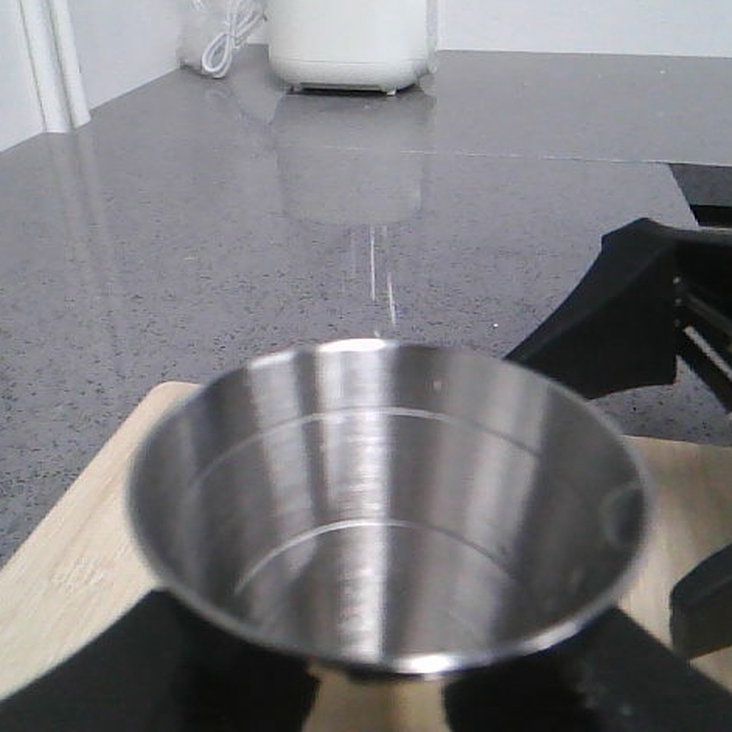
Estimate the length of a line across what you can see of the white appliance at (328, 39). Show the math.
Real size: about 20.4 cm
Opposite edges: (269, 39), (435, 39)
Apparent size = 435 - 269 = 166 px
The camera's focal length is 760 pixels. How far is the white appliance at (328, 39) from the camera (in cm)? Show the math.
Distance = focal length * real size / apparent size = 760 * 20.4 / 166 = 93.4 cm
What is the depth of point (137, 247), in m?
0.54
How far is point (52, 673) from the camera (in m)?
0.07
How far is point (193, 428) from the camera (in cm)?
10.4
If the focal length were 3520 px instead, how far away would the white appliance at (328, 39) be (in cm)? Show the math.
Distance = focal length * real size / apparent size = 3520 * 20.4 / 166 = 432.6 cm
